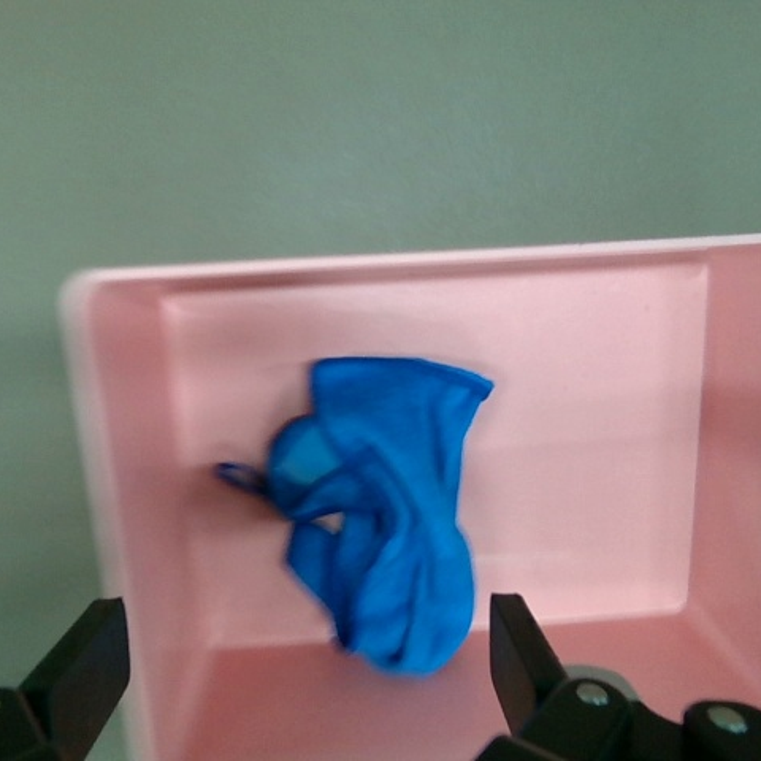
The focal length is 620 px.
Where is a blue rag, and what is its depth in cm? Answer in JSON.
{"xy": [386, 508], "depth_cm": 32.5}
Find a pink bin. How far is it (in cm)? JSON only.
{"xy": [600, 317], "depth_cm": 34.1}
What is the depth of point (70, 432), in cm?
34.4
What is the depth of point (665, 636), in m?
0.36
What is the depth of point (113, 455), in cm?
25.3
